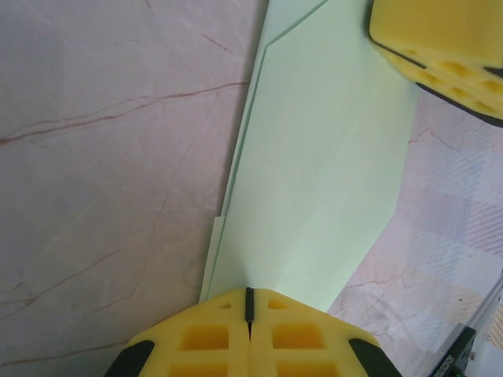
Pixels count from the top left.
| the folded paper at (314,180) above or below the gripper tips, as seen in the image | above |
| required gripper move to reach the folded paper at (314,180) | 2.2 cm to the right, 3.0 cm up and 2.5 cm forward |
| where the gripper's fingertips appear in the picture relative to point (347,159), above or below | below |
